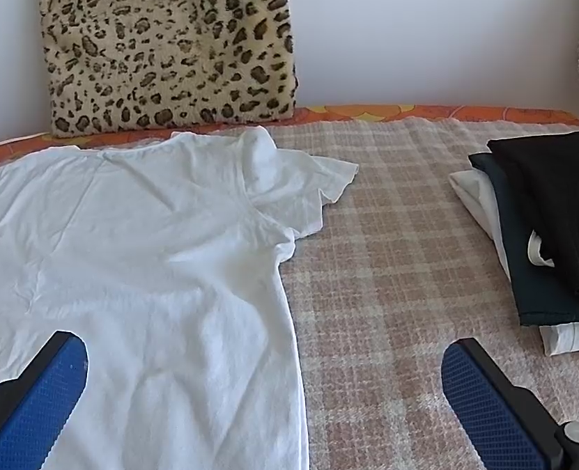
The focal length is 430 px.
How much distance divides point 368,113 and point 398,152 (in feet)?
0.438

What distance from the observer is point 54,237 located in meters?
0.374

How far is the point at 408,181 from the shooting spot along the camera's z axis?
0.427m

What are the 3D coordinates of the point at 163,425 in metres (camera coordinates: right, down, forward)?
(-0.073, 0.114, 0.232)

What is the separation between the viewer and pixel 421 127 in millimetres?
521

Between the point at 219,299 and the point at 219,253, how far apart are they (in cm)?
5.7

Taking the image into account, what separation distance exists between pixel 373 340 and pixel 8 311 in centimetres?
28.6

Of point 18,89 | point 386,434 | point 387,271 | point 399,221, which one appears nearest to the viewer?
point 386,434

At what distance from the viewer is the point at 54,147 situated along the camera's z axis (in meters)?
0.511

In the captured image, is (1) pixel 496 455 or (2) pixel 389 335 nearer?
(1) pixel 496 455

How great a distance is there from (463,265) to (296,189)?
0.175 metres

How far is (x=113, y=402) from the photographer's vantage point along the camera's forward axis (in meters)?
0.242

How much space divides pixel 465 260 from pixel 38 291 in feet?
1.161

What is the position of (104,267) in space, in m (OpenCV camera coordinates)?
(-0.154, 0.028, 0.337)

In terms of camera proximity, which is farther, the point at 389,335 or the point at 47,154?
the point at 47,154

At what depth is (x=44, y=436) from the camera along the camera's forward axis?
0.076 meters

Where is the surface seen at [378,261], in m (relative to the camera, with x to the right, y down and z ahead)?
(0.071, 0.021, 0.339)

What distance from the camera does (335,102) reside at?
660 mm

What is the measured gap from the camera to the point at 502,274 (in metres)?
0.318

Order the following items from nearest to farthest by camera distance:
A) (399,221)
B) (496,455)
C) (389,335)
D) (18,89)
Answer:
(496,455), (389,335), (399,221), (18,89)

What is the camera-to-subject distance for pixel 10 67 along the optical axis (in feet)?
1.902

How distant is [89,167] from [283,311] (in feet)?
1.064

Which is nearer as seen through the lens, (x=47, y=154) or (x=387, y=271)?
(x=387, y=271)
